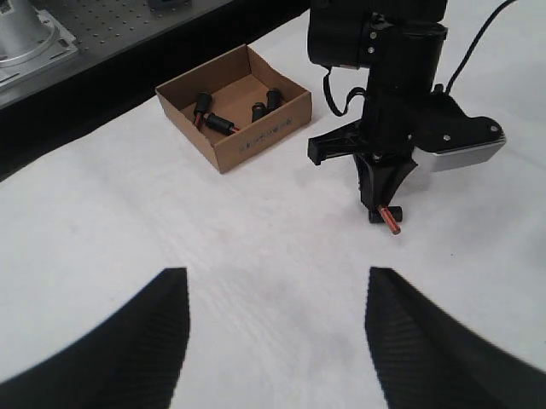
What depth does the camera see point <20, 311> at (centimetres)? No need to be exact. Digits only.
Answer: 45
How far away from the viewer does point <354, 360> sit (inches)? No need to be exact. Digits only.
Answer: 15
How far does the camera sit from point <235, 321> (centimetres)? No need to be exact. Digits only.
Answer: 42
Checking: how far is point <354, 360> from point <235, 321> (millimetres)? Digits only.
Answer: 119
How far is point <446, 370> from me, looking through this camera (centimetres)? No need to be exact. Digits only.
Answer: 7
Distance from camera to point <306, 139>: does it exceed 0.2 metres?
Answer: Yep
